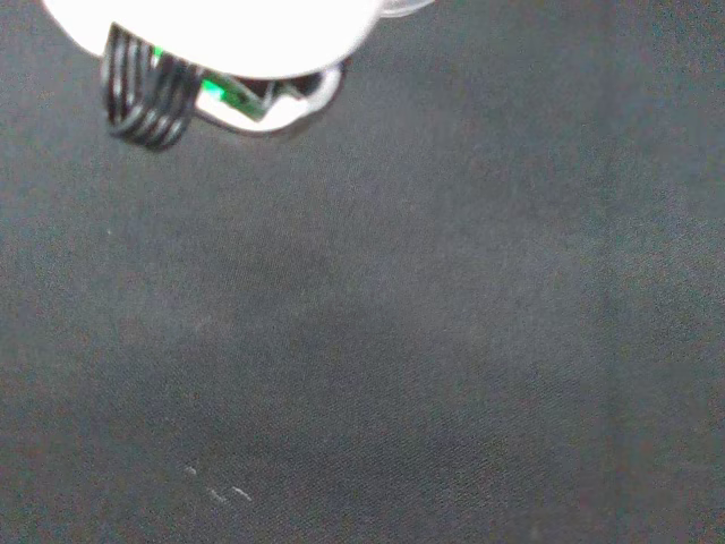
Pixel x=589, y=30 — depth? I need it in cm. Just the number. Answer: 25.9
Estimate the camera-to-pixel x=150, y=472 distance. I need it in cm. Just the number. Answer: 18.2
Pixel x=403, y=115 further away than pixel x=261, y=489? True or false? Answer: True
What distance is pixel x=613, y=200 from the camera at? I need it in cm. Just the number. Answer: 22.5
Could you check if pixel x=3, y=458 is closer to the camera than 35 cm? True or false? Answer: True
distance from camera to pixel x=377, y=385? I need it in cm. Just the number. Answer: 19.4
